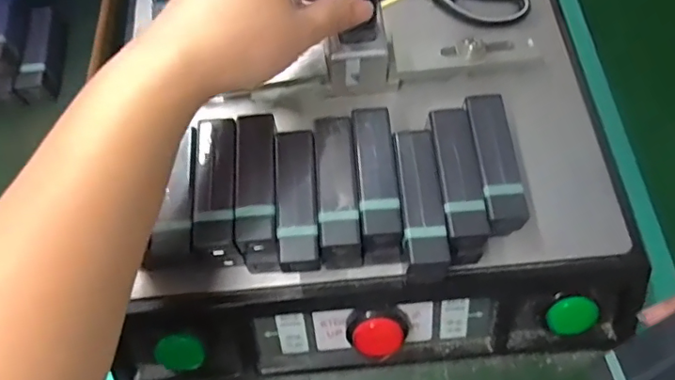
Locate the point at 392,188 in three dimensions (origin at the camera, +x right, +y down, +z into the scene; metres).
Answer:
(0.034, -0.001, 0.324)

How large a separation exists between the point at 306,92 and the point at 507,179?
17.2cm

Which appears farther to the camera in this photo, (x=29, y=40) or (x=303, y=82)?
(x=29, y=40)

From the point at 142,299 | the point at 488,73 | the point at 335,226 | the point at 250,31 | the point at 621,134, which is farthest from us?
the point at 621,134

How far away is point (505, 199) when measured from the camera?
1.044 feet

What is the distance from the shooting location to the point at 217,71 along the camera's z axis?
0.26 meters

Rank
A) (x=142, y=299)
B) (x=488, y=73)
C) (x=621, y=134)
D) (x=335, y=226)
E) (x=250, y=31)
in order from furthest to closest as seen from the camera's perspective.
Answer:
(x=621, y=134)
(x=488, y=73)
(x=142, y=299)
(x=335, y=226)
(x=250, y=31)

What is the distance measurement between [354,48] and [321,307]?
184 mm

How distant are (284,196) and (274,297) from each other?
0.08 m

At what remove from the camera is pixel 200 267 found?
1.166 feet

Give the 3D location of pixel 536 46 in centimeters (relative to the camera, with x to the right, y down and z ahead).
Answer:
(15.8, -11.4, 41.4)

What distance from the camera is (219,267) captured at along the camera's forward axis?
35.7 centimetres

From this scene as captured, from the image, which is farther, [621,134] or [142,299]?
[621,134]

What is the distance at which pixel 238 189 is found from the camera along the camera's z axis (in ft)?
1.08

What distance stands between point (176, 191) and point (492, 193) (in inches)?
7.73

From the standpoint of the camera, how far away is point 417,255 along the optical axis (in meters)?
0.31

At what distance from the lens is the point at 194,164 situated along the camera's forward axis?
336mm

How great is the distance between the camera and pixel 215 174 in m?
0.33

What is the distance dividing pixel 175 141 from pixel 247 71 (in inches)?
2.04

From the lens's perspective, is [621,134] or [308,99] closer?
[308,99]

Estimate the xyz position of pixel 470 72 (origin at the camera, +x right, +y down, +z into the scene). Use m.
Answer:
(0.104, -0.091, 0.408)

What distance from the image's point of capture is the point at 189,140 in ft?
1.13

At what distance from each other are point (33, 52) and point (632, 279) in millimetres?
519
